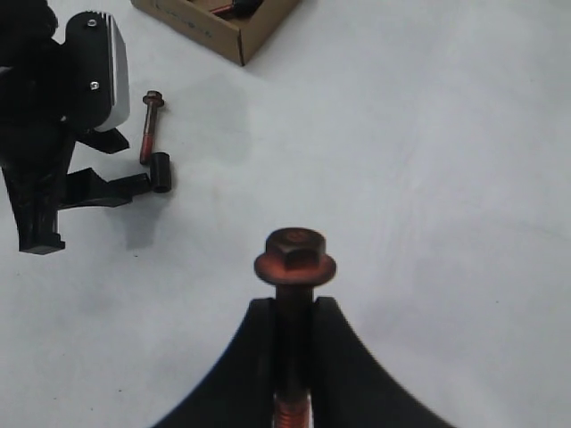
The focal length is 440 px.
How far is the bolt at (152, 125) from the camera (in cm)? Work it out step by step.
Actual size ≈ 6.4 cm
Edges: (151, 155), (154, 91)
Size in the image = sqrt((154 - 151)^2 + (155 - 91)^2) = 64 px
Depth = focal length * actual size / size in the image = 440 * 6.4 / 64 = 44.0 cm
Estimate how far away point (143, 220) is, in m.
0.399
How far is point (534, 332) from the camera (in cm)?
37.0
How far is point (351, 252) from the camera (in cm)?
39.2
